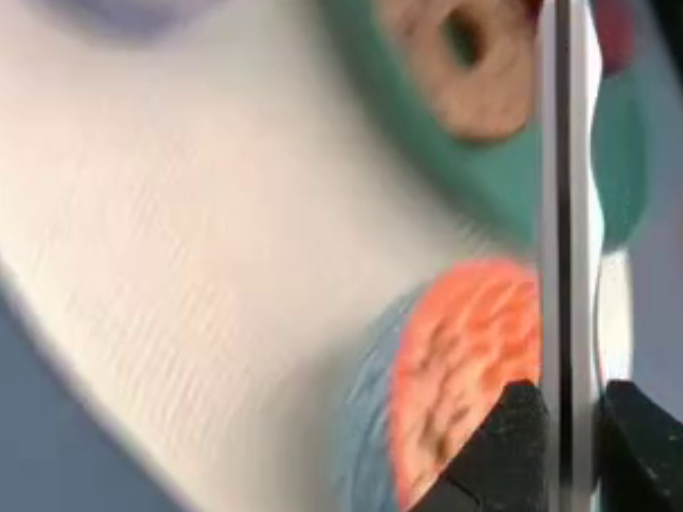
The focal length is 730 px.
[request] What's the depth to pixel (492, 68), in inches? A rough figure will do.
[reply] 13
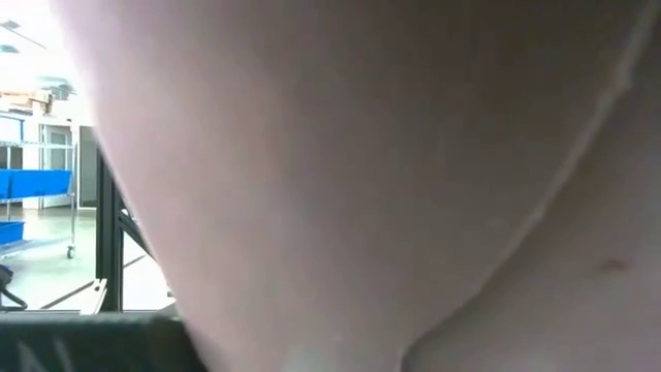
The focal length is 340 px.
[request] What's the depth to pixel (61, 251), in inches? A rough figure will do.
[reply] 150
